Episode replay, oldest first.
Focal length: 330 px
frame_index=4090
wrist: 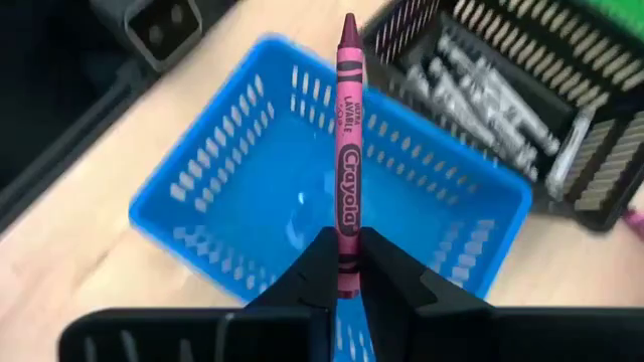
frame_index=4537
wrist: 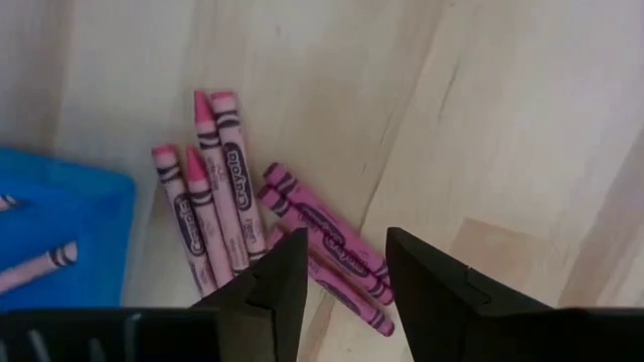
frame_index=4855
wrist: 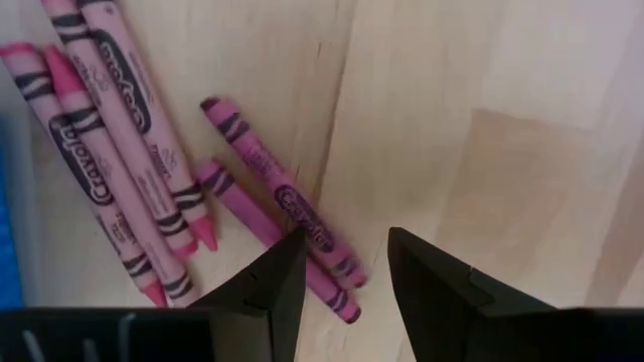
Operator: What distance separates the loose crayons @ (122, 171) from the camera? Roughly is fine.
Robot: 10 centimetres.
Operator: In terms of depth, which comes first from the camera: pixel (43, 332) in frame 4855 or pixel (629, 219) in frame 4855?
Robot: Pixel (43, 332) in frame 4855.
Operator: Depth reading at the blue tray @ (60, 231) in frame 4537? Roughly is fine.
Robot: 14 centimetres.
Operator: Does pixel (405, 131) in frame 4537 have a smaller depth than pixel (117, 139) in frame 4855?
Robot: No.
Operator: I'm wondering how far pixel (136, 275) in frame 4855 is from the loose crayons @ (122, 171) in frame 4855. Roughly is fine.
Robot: 4 centimetres.
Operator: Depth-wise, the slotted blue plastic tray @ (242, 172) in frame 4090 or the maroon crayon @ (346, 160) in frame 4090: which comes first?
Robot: The maroon crayon.
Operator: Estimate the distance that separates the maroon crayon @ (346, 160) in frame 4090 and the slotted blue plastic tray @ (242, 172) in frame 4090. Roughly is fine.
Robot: 12 centimetres.
